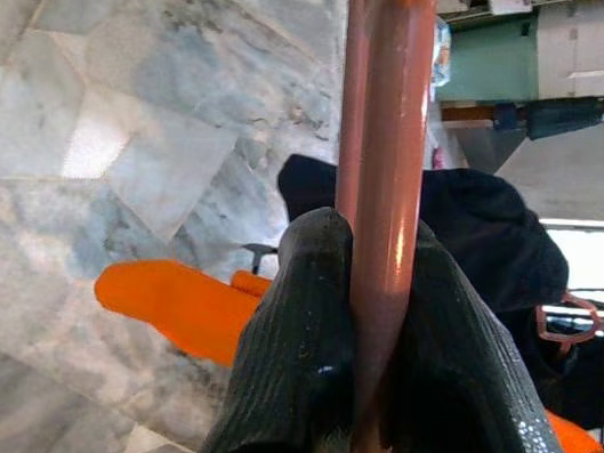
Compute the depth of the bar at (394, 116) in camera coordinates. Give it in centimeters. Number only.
6.1

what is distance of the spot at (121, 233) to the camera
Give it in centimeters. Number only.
87.0

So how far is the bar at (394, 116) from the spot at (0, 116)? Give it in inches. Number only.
31.3

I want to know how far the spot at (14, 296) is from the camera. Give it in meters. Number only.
0.725

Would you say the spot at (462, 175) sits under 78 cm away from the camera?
Yes.

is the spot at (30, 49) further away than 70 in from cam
No.

